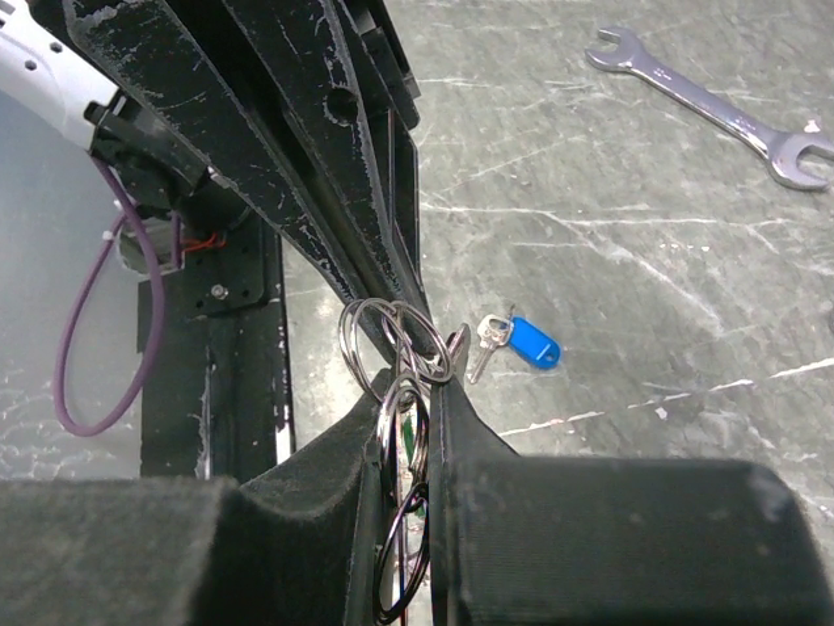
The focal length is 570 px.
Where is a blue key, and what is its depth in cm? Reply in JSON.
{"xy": [531, 341], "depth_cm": 40.2}
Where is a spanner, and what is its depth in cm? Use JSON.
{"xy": [778, 145], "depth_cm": 42.8}
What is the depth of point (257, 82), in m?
0.134
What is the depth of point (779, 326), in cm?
38.5
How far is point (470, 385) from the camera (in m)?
0.407
